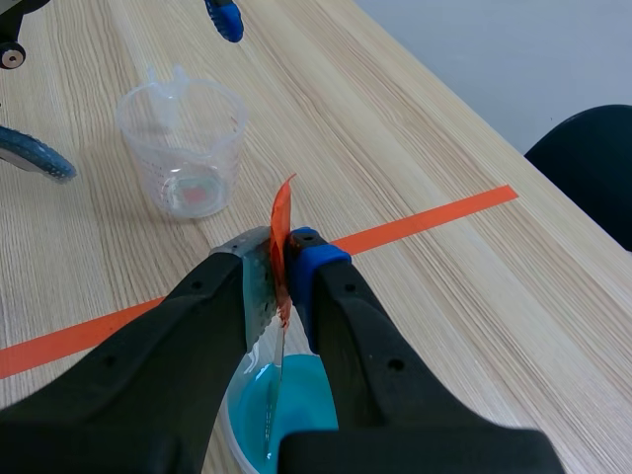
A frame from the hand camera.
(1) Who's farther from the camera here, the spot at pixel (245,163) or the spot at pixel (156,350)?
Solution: The spot at pixel (245,163)
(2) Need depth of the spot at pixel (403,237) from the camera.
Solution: About 36.4 centimetres
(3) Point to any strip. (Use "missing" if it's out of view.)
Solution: (275,395)
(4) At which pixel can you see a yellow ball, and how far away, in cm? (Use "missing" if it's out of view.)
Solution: missing
